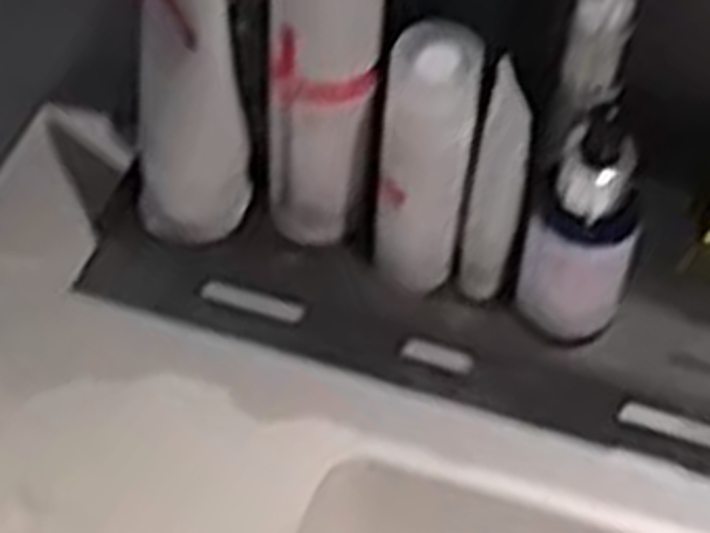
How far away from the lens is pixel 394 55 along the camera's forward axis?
0.539 m

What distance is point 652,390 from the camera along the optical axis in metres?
0.603

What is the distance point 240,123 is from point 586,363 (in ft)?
0.502

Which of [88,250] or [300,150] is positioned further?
[88,250]

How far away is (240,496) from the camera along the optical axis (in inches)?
24.32

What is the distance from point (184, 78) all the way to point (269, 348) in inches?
5.98

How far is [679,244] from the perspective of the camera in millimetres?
623

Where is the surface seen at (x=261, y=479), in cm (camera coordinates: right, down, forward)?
(-3.5, 7.9, 62.0)

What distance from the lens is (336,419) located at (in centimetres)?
63.7

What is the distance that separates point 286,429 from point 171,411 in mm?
47

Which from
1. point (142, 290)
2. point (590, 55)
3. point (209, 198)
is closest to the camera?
point (590, 55)

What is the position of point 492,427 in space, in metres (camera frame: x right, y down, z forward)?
(0.053, 0.062, 0.634)

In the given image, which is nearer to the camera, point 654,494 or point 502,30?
point 502,30

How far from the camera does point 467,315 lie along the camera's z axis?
1.988 feet

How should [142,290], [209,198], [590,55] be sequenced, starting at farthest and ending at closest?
1. [142,290]
2. [209,198]
3. [590,55]

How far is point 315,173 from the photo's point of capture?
0.586m

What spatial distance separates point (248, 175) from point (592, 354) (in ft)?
0.466

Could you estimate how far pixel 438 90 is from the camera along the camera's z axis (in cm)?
54.3

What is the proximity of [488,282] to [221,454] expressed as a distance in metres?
0.121

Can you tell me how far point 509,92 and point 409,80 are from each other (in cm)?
3.3

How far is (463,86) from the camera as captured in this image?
21.37 inches

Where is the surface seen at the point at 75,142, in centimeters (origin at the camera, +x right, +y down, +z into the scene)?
(-11.9, -5.3, 71.2)
